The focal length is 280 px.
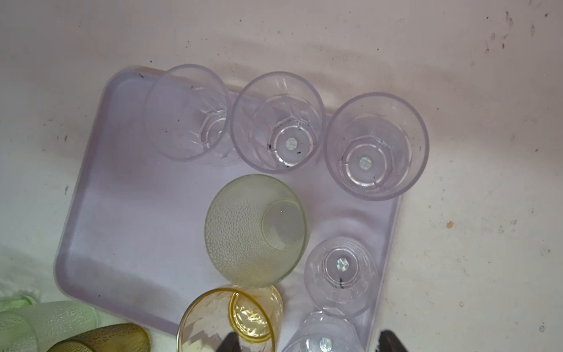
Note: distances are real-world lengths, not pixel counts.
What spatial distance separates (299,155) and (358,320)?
178mm

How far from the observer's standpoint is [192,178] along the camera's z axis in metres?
0.35

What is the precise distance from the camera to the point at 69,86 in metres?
0.41

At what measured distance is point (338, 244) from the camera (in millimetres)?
303

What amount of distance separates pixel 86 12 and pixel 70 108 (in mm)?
127

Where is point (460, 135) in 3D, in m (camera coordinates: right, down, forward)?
(0.195, -0.041, 0.294)

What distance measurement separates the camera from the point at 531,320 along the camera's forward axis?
25.8 centimetres

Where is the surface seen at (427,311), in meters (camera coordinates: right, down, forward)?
(0.153, 0.133, 0.280)

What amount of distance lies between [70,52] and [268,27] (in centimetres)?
27.5

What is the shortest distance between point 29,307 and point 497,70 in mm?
545

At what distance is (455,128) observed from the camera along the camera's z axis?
0.30 m

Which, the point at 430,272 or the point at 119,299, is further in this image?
the point at 119,299

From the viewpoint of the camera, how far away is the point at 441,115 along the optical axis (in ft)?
0.99

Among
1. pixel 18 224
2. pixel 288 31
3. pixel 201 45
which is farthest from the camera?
pixel 18 224

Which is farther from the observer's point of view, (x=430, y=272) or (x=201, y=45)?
(x=201, y=45)

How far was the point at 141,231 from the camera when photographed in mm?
357

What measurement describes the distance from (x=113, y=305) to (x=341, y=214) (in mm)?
289

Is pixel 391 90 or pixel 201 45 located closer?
pixel 391 90

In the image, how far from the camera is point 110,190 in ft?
1.22

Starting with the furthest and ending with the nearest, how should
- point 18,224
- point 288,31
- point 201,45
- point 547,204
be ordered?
point 18,224, point 201,45, point 288,31, point 547,204

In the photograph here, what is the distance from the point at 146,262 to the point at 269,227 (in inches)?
8.43

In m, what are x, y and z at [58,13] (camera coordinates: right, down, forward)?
(-0.305, -0.210, 0.427)

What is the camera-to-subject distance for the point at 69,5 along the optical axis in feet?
1.39
